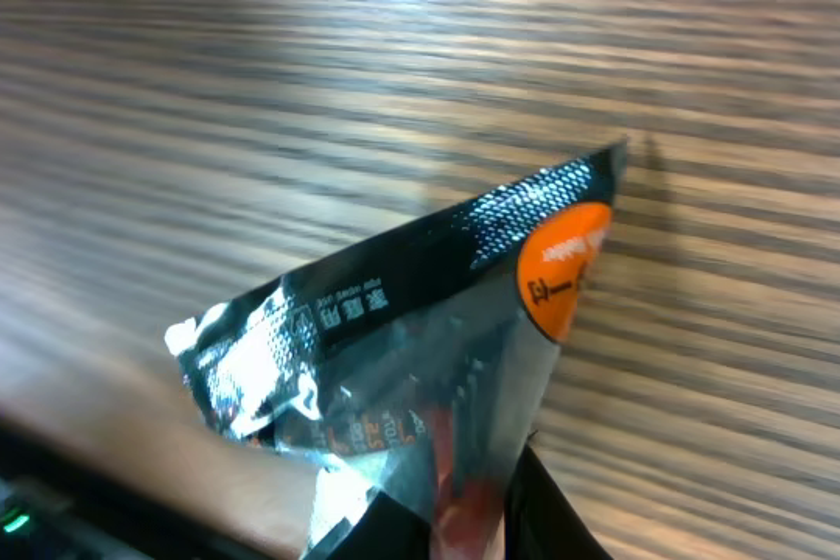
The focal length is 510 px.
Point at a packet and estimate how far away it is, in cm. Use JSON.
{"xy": [369, 367], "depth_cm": 7.9}
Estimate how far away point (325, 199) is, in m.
0.109
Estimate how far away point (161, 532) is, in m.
0.258
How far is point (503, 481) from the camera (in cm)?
7.5
